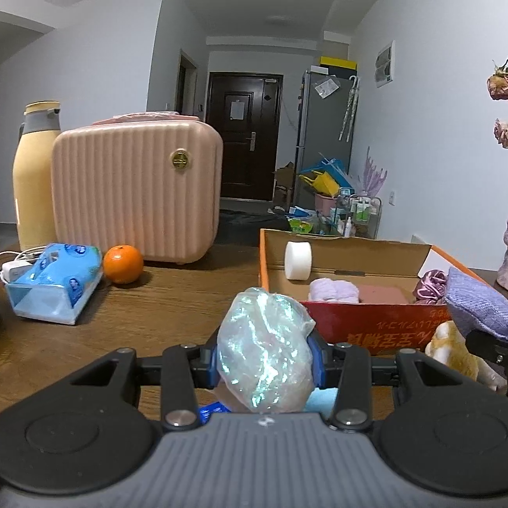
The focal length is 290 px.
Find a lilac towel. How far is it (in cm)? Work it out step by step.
Pixel: (333, 291)
Edge pixels: (309, 289), (359, 292)
Span in pixels = √((359 − 309)² + (292 − 289)²) = 50 px
True span ≈ 6.1 cm
Distance = focal length × true span / span in pixels = 290 × 6.1 / 50 = 35.4 cm
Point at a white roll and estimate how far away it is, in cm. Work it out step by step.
Pixel: (298, 261)
Edge pixels: (298, 242), (298, 281)
Span in pixels = 281 − 242 = 39 px
True span ≈ 6.0 cm
Distance = focal length × true span / span in pixels = 290 × 6.0 / 39 = 44.6 cm
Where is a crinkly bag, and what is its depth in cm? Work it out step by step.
Pixel: (265, 352)
Edge pixels: (216, 350), (311, 350)
Span in pixels = 311 − 216 = 95 px
True span ≈ 4.0 cm
Distance = focal length × true span / span in pixels = 290 × 4.0 / 95 = 12.2 cm
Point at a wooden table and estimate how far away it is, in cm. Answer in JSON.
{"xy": [132, 313], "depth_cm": 34.6}
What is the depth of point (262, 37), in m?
3.548
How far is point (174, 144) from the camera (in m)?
0.396
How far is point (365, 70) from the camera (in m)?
2.297
